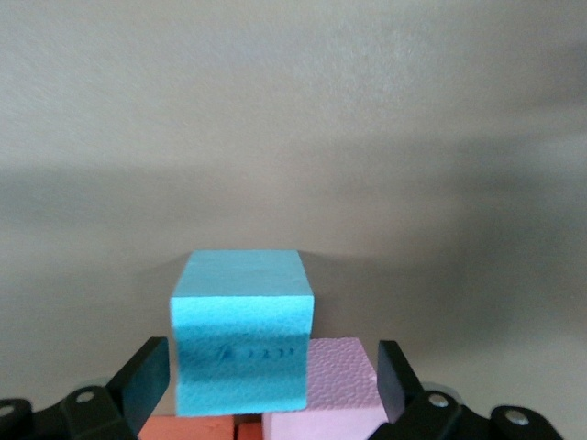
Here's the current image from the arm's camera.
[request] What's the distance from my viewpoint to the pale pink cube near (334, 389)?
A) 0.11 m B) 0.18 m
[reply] B
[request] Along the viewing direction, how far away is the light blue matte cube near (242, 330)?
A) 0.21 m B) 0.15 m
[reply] B
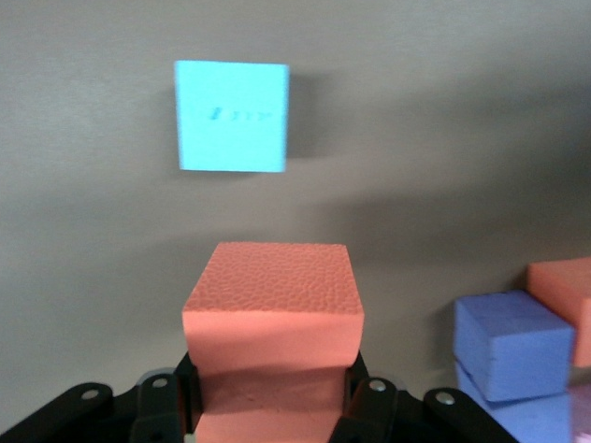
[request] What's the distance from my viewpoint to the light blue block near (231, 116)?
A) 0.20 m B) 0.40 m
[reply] A
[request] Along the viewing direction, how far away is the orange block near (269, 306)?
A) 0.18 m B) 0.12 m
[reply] B
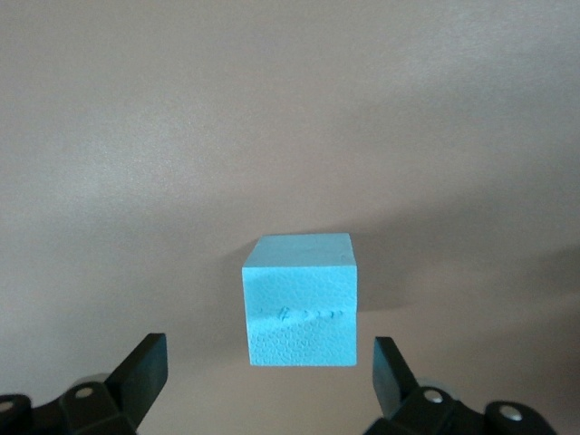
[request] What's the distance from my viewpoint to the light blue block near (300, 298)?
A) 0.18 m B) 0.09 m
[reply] A
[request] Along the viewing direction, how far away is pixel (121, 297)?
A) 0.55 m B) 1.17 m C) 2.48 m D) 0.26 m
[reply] D
